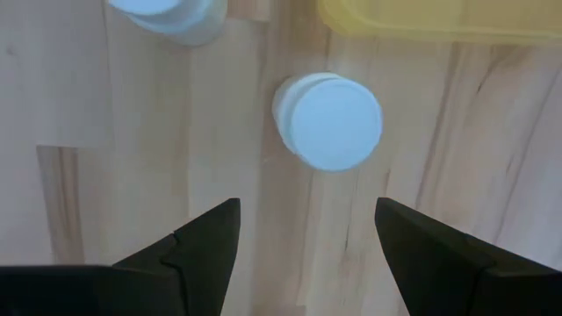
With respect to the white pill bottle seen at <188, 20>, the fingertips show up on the right side of the frame.
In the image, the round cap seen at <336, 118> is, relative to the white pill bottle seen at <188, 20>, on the right.
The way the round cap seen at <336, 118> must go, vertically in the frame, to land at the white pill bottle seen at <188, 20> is up.
